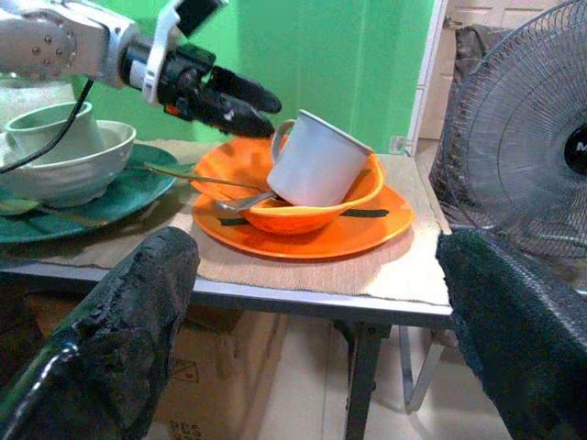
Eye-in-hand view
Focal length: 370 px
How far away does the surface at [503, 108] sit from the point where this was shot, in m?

Relative to the camera, the surface at [503, 108] sits at a depth of 0.633 m.

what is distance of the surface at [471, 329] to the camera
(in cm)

The surface at [471, 329] lies at roughly 8.3 cm from the camera.

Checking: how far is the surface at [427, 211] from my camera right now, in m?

The camera is separated from the surface at [427, 211] by 0.431 m.

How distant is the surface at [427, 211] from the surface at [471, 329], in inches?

Measured in 3D, the distance from the surface at [471, 329] to the surface at [427, 211] is 14.5 in.

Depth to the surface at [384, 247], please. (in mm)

Looking through the camera, the surface at [384, 247] is about 360 mm away.

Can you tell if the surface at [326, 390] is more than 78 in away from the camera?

No

